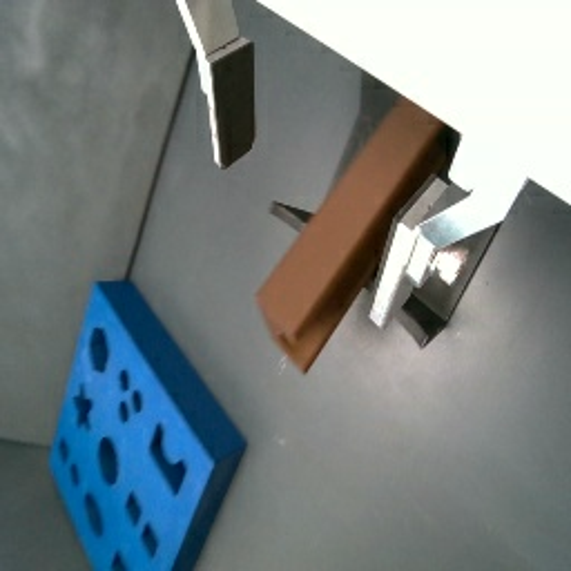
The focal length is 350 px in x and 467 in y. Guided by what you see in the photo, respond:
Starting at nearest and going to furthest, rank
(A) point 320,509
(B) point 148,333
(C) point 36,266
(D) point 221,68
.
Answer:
(D) point 221,68 < (A) point 320,509 < (B) point 148,333 < (C) point 36,266

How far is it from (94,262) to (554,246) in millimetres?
459

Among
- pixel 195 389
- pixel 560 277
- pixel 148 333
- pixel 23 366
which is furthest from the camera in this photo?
pixel 23 366

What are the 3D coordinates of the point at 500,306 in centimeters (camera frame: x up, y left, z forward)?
(-1.0, -14.9, 23.3)

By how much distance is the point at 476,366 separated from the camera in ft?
0.791

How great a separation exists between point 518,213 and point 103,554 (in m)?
0.493

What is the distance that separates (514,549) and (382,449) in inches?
3.71

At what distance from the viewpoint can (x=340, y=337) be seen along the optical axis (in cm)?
29.7

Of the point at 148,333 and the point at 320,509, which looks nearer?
the point at 320,509

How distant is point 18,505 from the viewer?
459mm

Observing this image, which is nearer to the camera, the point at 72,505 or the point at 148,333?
the point at 148,333

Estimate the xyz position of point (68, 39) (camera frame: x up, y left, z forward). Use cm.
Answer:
(19.1, 21.5, 35.3)

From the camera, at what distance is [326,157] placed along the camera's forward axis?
30.1 centimetres

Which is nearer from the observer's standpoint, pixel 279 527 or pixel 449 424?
pixel 449 424

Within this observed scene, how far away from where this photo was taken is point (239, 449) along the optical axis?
1.129 ft

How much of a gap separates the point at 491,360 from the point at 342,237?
0.137 metres

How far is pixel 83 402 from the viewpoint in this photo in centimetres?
44.9

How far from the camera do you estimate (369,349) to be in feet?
0.930

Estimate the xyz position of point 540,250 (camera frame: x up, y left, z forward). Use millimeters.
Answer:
(18, -167, 220)

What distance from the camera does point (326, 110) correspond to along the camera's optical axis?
30.0 cm

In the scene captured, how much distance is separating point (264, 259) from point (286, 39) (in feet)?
0.507

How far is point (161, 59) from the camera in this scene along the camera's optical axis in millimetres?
374

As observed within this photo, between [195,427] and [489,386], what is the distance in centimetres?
24.9
